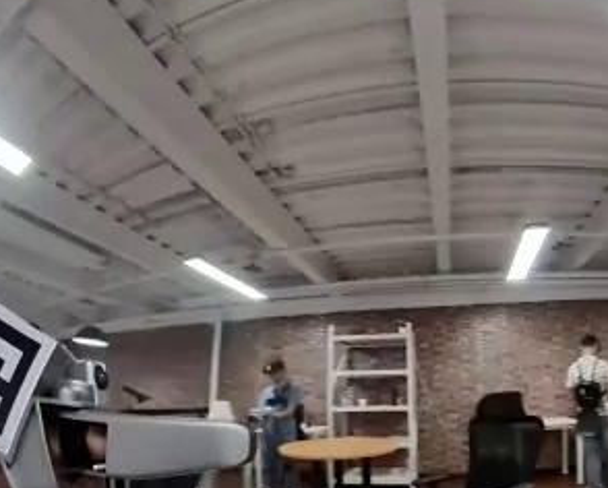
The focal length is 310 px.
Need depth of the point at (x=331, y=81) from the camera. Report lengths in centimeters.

205 cm or so.

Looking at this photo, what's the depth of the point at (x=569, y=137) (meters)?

Depth: 1.89 m.

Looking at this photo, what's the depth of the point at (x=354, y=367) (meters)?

The camera is 4.08 m from the point at (x=354, y=367).

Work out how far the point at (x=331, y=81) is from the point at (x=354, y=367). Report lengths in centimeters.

Approximately 342 cm.

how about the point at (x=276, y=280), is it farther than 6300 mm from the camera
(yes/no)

no

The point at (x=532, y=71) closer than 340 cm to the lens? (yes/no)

yes

